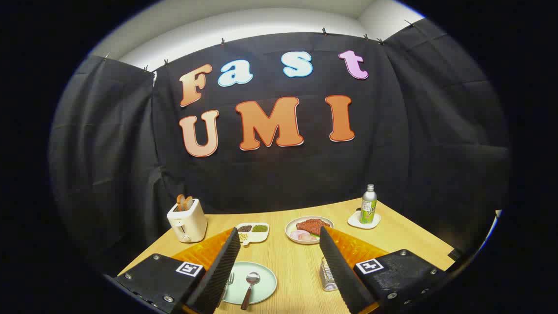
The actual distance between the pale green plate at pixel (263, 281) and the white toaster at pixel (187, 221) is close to 15.2 inches.
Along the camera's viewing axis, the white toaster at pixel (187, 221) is 19.9 inches out.
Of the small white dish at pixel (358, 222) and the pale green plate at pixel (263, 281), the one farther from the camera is the small white dish.
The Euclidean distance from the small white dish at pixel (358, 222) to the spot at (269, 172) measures 22.1 inches.
